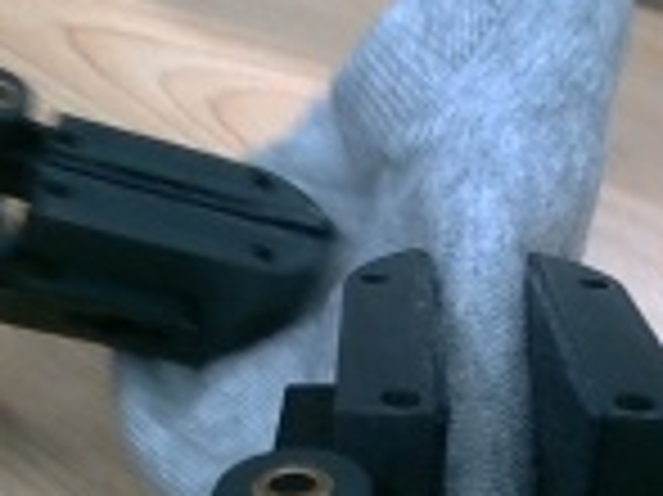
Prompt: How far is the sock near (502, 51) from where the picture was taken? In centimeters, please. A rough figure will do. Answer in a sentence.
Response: The distance from the camera to the sock near (502, 51) comes out to 10 centimeters.

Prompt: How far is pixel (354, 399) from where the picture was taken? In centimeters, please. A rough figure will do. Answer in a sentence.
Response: The distance from the camera to pixel (354, 399) comes out to 7 centimeters.

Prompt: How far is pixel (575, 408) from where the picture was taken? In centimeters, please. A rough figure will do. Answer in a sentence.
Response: The distance from the camera to pixel (575, 408) comes out to 7 centimeters.

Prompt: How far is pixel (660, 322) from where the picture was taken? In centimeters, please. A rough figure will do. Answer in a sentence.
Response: The distance from the camera to pixel (660, 322) comes out to 15 centimeters.

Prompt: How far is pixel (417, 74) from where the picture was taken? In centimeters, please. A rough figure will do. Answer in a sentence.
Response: The distance from the camera to pixel (417, 74) comes out to 10 centimeters.

